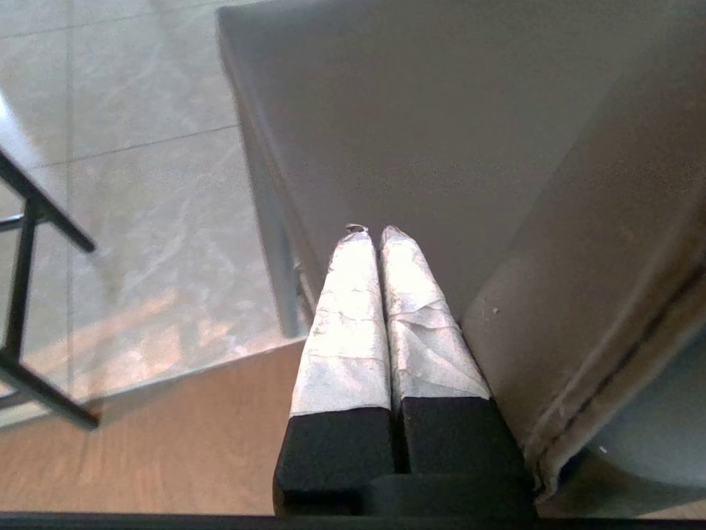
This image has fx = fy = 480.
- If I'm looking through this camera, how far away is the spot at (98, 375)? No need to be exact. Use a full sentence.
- The spot at (98, 375) appears at a camera distance of 80 cm.
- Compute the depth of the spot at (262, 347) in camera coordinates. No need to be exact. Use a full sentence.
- Relative to the camera, the spot at (262, 347) sits at a depth of 83 cm.
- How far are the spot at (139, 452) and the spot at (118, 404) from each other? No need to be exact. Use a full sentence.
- The distance from the spot at (139, 452) to the spot at (118, 404) is 9 cm.
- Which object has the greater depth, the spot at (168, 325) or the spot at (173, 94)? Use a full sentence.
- Seen from the camera, of the spot at (168, 325) and the spot at (173, 94) the further one is the spot at (173, 94).
